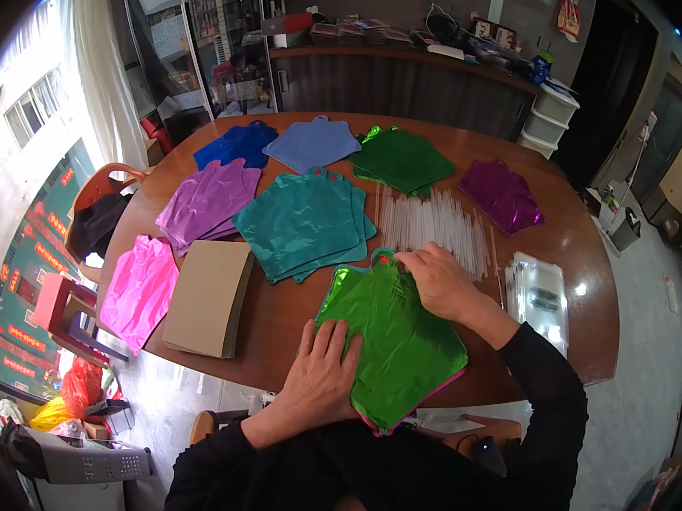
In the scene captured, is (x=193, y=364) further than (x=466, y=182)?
No

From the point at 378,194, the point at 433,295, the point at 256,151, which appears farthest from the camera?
the point at 256,151

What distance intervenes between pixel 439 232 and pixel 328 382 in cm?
31.2

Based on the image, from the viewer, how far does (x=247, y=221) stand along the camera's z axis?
47.4 centimetres

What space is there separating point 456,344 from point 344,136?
530 mm

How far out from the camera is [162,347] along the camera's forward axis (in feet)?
1.123

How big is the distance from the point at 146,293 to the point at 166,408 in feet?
3.317

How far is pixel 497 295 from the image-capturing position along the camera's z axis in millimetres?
390

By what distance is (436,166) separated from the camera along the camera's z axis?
0.555m

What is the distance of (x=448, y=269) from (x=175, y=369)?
1322 millimetres

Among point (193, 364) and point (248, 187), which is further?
point (248, 187)

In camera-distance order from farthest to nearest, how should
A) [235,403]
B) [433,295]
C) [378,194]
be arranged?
[235,403], [378,194], [433,295]

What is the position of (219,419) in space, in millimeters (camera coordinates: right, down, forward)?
(-266, 352, 437)

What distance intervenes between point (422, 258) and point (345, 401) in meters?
0.224

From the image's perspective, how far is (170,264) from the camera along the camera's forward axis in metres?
0.427

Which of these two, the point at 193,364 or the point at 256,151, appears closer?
the point at 193,364

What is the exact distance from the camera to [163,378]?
1.007 metres

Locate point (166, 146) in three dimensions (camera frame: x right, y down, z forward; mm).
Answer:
(-1315, -822, 1519)

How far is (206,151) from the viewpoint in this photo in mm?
627

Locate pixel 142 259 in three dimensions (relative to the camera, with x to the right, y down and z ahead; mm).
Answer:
(-419, 7, 433)

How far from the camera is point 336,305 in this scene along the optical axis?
1.270 ft

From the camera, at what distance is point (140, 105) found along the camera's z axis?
1.082m

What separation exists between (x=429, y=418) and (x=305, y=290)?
948 millimetres
